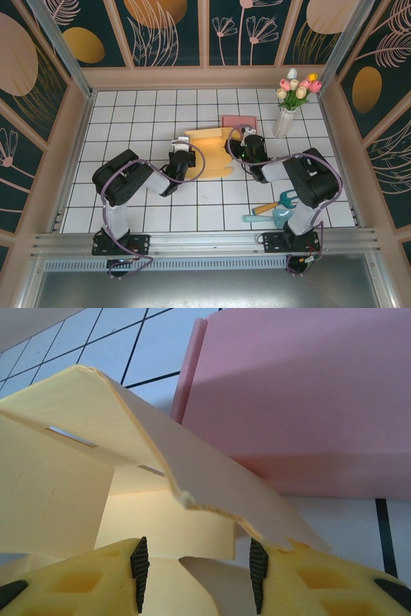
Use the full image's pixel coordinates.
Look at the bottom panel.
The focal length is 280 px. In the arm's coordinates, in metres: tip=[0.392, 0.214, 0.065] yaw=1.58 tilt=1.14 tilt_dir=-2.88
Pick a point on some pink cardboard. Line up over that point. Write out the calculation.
Pink cardboard: at (306, 382)
Where the gripper would land: (254, 579)
Offset right in the image ≈ 0.048 m
Offset up in the image ≈ 0.065 m
Image right, in the arm's axes = (cos(yaw), sin(yaw)) = (cos(1.58), sin(1.58)) = (-0.009, 1.000)
Image up, in the arm's axes = (-sin(yaw), cos(yaw)) = (-1.000, -0.009)
Move = offset right · image right + offset up · image up = 0.048 · (-0.009, 1.000) + 0.065 · (-1.000, -0.009) = (-0.065, 0.047) m
Target = tip + move = (0.392, 0.214) + (-0.065, 0.047) = (0.327, 0.261) m
Length of the move = √((-0.065)² + 0.047²) = 0.080 m
Lined up already (within 0.02 m)? 0.080 ≥ 0.02, so no
